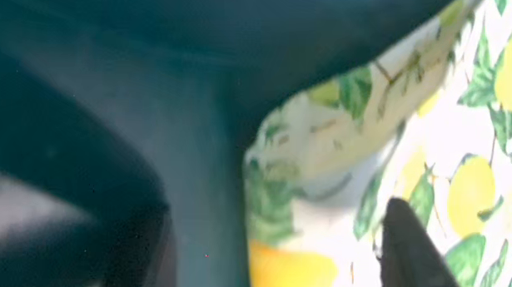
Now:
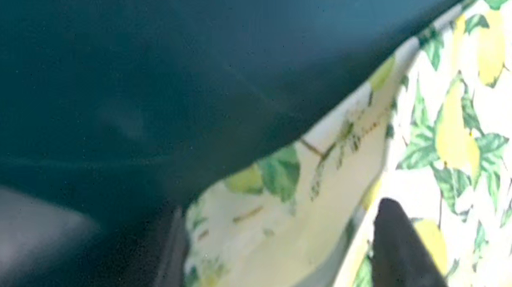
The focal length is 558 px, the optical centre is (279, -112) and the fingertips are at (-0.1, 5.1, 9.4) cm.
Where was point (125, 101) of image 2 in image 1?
[227, 4]
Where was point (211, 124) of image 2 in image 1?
[298, 37]
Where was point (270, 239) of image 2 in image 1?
[338, 151]
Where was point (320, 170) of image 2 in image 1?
[387, 94]
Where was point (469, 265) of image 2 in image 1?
[511, 205]
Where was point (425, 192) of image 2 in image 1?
[480, 130]
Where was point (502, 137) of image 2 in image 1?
out of view
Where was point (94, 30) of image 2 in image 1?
out of view
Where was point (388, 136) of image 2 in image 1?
[449, 72]
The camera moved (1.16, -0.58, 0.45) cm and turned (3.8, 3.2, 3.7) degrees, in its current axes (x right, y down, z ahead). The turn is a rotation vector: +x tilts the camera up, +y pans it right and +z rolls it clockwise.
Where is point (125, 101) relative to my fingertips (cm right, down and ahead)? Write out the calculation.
Match in image 1: (227, 4)
Lens distortion: small
Without the rotation = (227, 4) rotated by (-3.8, -3.2, -3.7) degrees = (203, 48)
Disparity in x = 203 − 125 = 78 px
Pixels from centre = 203 − 279 = -76 px
Depth = (focal length × move right − pixels from centre × move ahead) / disparity = (558 × 1.16 − (-76) × 0.45) / 78 = (647.28 − (-34.2)) / 78 = 681.48 / 78 = 8.7 cm
Right of the camera ≈ -2.4 cm
Down from the camera ≈ 3.1 cm
From the fingertips = (right, down, depth) − fingertips = (-2.4, 3.1, 8.7) − (-0.1, 5.1, 9.4) = (-2.3, -2.0, -0.7) cm
Between the fingers? no
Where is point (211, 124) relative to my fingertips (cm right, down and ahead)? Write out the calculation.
Match in image 1: (298, 37)
Lens distortion: small
Without the rotation = (298, 37) rotated by (-3.8, -3.2, -3.7) degrees = (278, 77)
Disparity in x = 278 − 211 = 67 px
Pixels from centre = 278 − 279 = -1 px
Depth = (focal length × move right − pixels from centre × move ahead) / disparity = (558 × 1.16 − (-1) × 0.45) / 67 = (647.28 − (-0.45)) / 67 = 647.73 / 67 = 9.7 cm
Right of the camera ≈ -1.2 cm
Down from the camera ≈ 3.8 cm
From the fingertips = (right, down, depth) − fingertips = (-1.2, 3.8, 9.7) − (-0.1, 5.1, 9.4) = (-1.1, -1.3, 0.3) cm
Between the fingers? maybe
